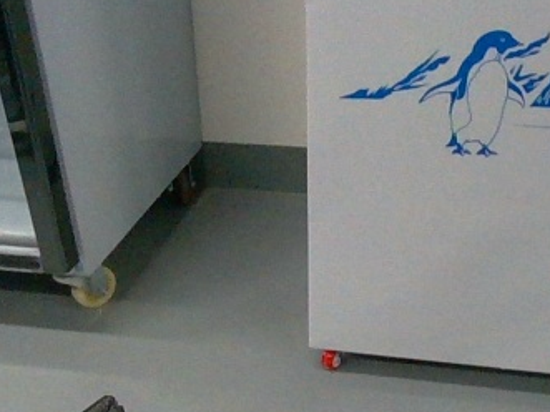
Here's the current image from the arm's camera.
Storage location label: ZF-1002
How far does the surface at (313, 152) lie from the point of view of this shot? (in millimeters) Tell me briefly. -> Depth: 740 mm.
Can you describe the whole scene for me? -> Two big, light-coloured units stand on a grey floor with a gap between them, and a pale wall with a dark skirting strip is behind. The one on the left has a yellowish caster, while the one on the right has a small red wheel and a blue penguin picture on its side. A small dark object pokes in at the bottom edge.
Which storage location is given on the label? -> The storage location is ZF-1002.
What is the depth value of the surface at (412, 193)? (in millimeters) Tell me briefly. -> Close to 741 mm.
Quick check: how far is the surface at (77, 253) from the fridge located at (529, 147)? (in millimeters) Tell me briefly. -> Around 567 mm, point to point.
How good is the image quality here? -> Slightly soft and grainy.
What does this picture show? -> It shows the lower parts of two large pale appliance-like cabinets on wheels, standing on a grey floor near a wall.
How much distance separates the camera from the fridge located at (529, 147)? (in millimeters) Tell me briefly. -> Depth: 688 mm.
